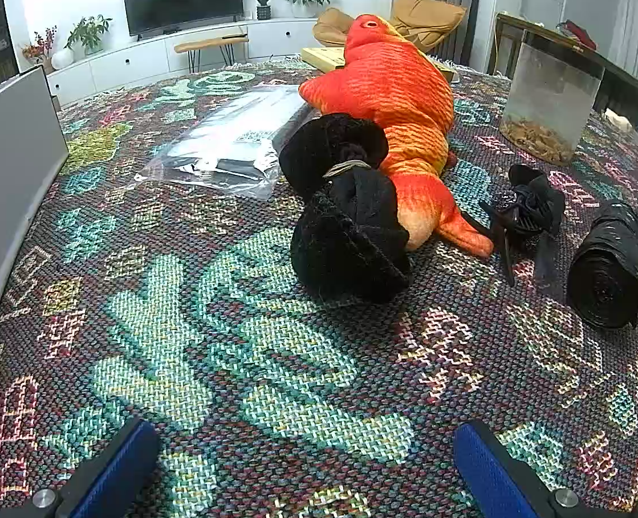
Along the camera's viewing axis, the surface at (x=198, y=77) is 41.5 cm out.
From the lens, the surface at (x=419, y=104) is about 20.6 cm away.
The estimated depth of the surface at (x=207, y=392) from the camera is 11.3 cm.
